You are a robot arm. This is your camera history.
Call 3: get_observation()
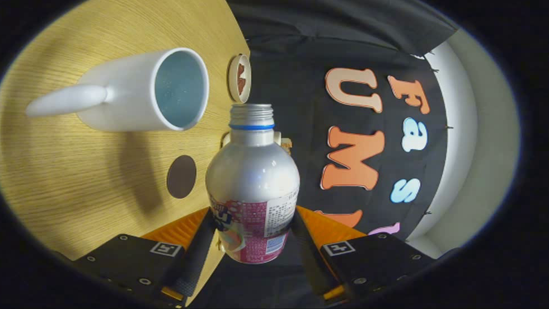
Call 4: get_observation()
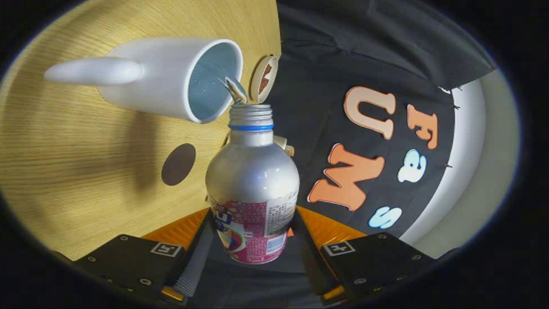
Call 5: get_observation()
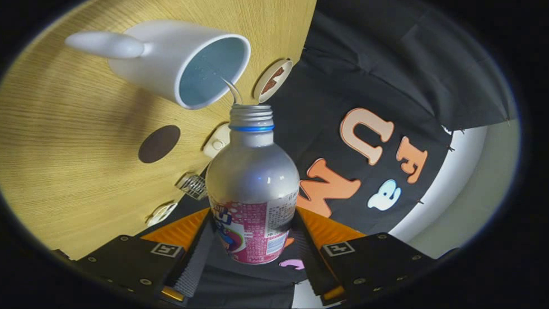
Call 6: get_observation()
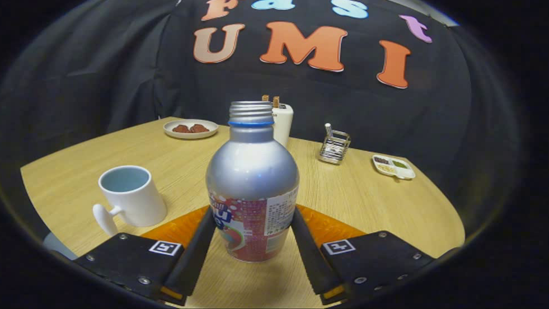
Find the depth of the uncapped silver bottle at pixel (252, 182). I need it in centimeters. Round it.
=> 10 centimeters.
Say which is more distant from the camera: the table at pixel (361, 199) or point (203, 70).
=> Point (203, 70).
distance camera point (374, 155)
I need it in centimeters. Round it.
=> 63 centimeters.
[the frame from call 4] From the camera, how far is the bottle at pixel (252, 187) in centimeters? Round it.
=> 10 centimeters.
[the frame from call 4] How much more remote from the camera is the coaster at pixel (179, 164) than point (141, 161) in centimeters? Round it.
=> 11 centimeters.
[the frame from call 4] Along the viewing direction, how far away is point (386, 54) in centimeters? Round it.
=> 65 centimeters.
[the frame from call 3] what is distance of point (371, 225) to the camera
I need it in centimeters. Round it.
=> 74 centimeters.
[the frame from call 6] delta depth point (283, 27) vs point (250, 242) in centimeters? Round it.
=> 47 centimeters.
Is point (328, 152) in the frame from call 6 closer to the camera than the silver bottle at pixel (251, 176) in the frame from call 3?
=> No.
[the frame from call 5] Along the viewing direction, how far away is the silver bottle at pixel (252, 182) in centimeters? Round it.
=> 10 centimeters.
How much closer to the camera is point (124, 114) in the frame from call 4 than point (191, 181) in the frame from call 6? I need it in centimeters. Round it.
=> 22 centimeters.
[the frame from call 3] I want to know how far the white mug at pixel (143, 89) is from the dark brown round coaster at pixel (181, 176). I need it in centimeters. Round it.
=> 26 centimeters.
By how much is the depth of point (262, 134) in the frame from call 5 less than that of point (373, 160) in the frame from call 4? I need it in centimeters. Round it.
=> 67 centimeters.
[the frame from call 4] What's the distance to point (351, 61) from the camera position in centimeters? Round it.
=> 80 centimeters.
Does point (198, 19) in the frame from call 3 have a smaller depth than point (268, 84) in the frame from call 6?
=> Yes.
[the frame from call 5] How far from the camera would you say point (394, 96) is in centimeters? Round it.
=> 80 centimeters.
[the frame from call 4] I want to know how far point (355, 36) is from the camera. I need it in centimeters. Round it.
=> 64 centimeters.
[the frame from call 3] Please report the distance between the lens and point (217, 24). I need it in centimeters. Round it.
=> 34 centimeters.
